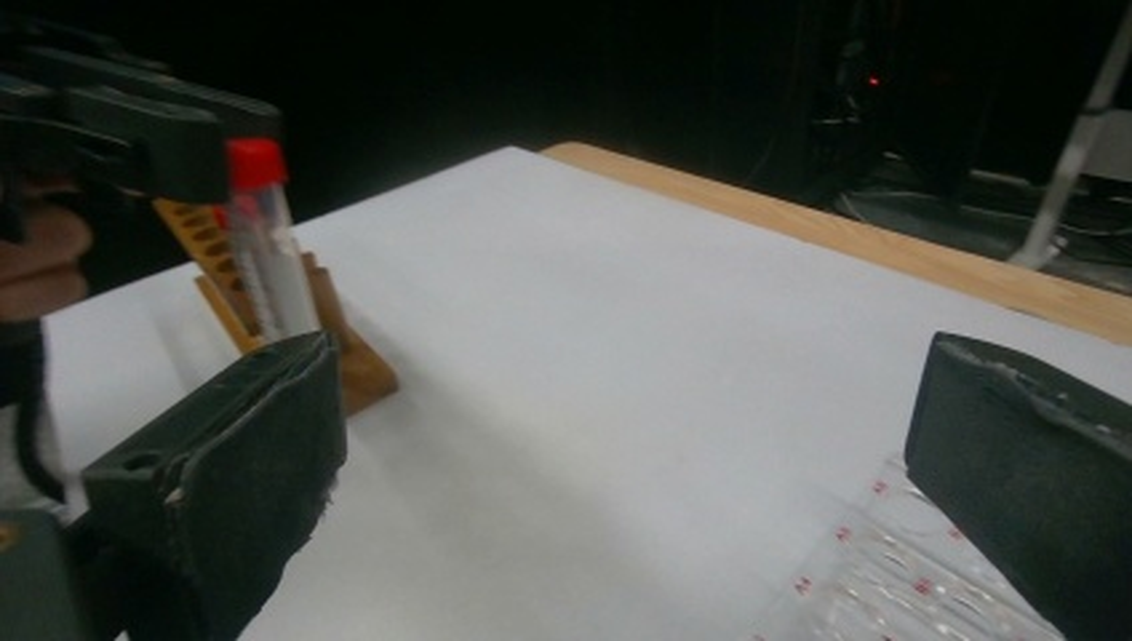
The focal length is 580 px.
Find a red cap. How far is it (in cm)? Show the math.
Location: (257, 169)
Endpoints: (256, 140), (256, 188)
Span in the image = 188 - 140 = 48 px
Real span ≈ 1.4 cm
Distance = focal length · real span / span in the image = 580 · 1.4 / 48 = 16.9 cm
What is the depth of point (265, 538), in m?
0.07
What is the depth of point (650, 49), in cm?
155.9
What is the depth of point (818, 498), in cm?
27.4
